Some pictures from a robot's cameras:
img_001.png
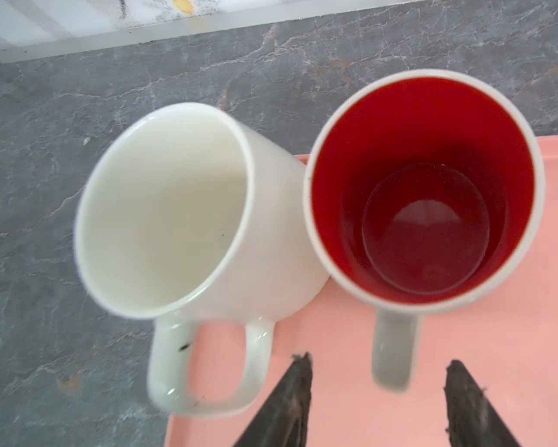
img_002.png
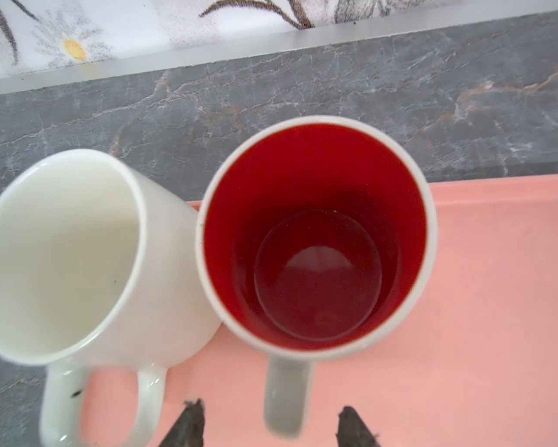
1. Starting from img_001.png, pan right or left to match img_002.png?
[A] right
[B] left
[A] right
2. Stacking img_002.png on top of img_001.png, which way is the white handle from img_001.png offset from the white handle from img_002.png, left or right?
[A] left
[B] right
[B] right
